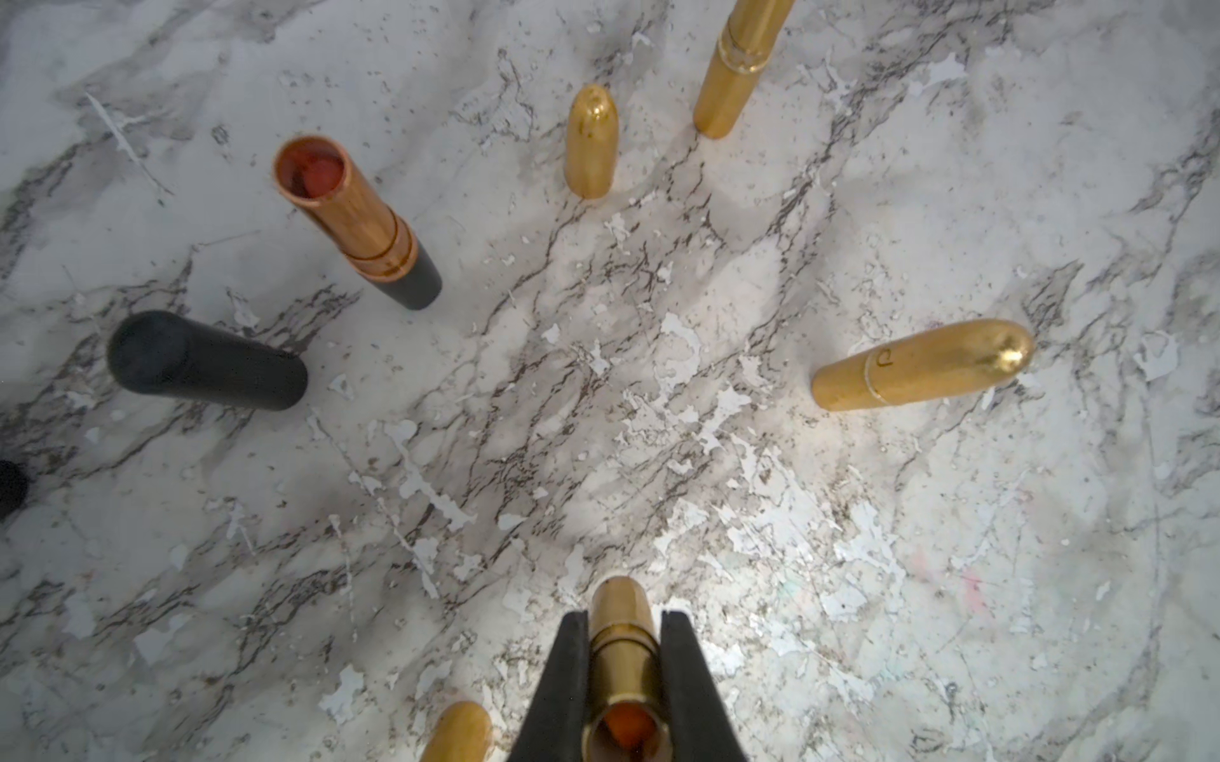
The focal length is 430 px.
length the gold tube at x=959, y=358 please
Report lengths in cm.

Roughly 6.8 cm.

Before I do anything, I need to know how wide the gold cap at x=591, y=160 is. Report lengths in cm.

Roughly 1.8 cm.

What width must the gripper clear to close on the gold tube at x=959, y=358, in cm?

Roughly 1.8 cm.

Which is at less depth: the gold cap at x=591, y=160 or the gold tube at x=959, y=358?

The gold tube.

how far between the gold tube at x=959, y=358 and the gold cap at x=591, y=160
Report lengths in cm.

Roughly 12.4 cm.

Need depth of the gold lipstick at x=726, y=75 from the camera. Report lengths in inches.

Roughly 5.9 in.

